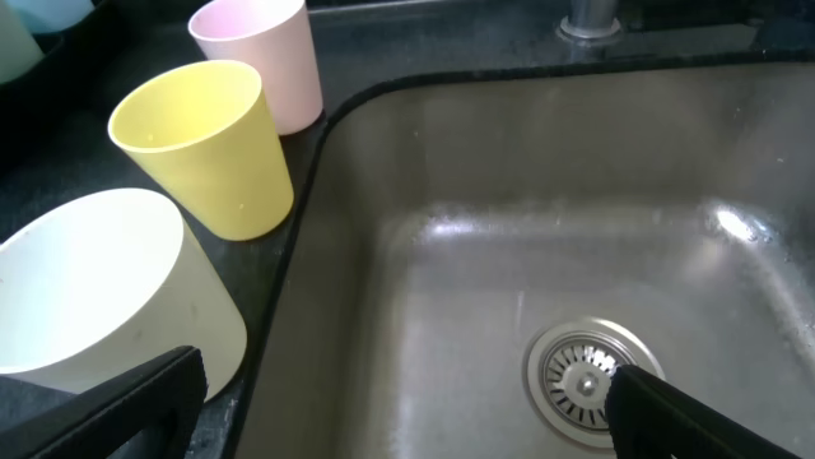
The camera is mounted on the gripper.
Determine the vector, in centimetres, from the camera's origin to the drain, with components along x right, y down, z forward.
(16.1, 10.9, 38.6)
